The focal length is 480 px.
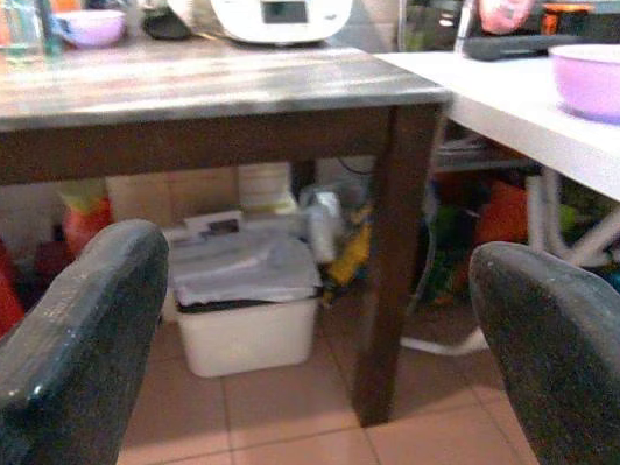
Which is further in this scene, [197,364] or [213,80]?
[197,364]

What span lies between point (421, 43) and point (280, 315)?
2.302ft

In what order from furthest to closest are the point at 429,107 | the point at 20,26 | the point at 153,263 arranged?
the point at 20,26 > the point at 429,107 > the point at 153,263

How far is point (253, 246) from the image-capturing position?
108.1 centimetres

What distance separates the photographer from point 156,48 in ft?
2.967

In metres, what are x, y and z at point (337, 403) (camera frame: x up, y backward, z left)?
(-0.371, -1.037, -0.058)

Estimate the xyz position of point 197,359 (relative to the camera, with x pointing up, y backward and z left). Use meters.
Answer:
(-0.283, -1.053, 0.251)

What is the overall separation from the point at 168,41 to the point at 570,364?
1.060 m

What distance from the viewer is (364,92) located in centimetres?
58.9

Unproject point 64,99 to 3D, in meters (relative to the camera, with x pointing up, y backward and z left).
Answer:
(0.161, -0.557, 0.297)

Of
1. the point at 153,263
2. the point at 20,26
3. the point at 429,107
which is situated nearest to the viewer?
the point at 153,263

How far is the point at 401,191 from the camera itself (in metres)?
0.707

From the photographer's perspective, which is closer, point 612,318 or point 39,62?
point 612,318

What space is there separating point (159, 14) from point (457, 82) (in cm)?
68.2

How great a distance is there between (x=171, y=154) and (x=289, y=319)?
0.557 m

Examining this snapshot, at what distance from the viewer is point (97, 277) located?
0.071 meters

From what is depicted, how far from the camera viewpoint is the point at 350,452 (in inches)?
37.03

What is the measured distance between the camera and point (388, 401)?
97.3 centimetres

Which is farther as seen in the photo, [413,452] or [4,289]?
[413,452]

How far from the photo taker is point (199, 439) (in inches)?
37.66

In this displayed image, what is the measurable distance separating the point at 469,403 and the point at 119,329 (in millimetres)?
1096

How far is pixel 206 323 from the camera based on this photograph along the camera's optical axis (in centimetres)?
99.2

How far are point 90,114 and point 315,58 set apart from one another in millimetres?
408
